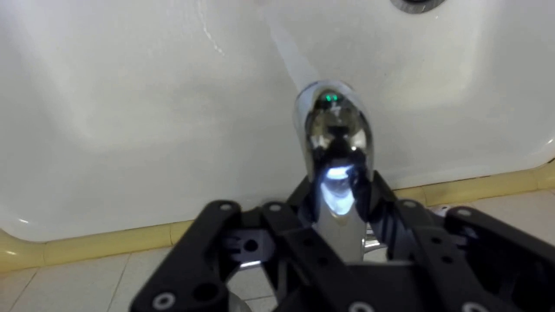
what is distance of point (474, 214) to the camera Approximately 12.0 cm.
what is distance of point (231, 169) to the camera Approximately 47.4 cm.
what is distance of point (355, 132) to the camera Approximately 12.9 cm.
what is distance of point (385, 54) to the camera Approximately 49.6 cm.
